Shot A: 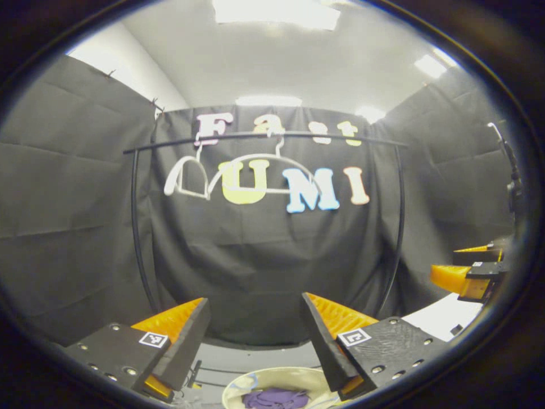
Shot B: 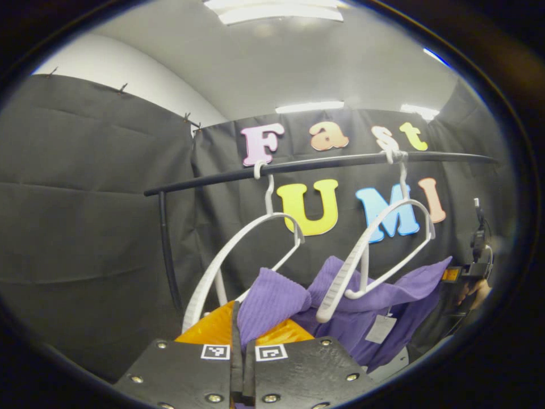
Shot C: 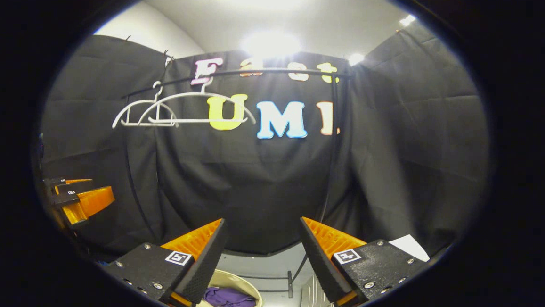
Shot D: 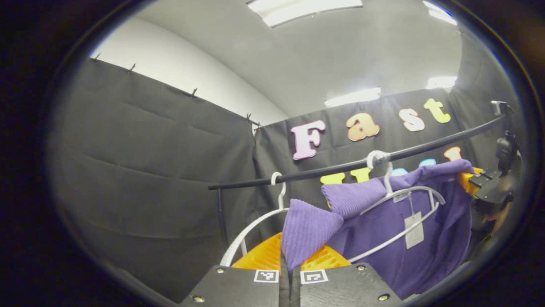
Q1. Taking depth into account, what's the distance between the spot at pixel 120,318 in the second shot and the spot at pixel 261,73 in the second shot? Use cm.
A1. 283.5 centimeters.

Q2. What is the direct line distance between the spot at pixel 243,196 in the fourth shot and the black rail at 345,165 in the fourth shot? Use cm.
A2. 92.3 centimeters.

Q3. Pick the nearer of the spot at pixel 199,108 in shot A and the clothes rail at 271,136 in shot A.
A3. The clothes rail at 271,136 in shot A.

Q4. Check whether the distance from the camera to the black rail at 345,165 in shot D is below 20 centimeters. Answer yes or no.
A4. No.

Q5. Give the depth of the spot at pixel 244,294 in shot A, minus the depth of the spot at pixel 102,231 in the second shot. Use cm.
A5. 44.6 centimeters.

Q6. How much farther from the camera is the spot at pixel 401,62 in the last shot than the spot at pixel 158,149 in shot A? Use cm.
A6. 32.4 centimeters.

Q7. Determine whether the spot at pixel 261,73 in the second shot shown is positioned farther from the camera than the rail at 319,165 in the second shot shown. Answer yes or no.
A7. Yes.

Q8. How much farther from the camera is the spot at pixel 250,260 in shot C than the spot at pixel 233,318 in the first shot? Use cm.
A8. 20.2 centimeters.

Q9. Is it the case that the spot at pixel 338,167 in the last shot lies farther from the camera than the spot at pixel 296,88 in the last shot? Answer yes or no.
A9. No.

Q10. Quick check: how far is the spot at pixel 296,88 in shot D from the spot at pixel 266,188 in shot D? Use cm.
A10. 212.2 centimeters.

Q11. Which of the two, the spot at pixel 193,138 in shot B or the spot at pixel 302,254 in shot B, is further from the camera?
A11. The spot at pixel 193,138 in shot B.

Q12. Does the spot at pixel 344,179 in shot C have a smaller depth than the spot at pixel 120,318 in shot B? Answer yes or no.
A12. No.

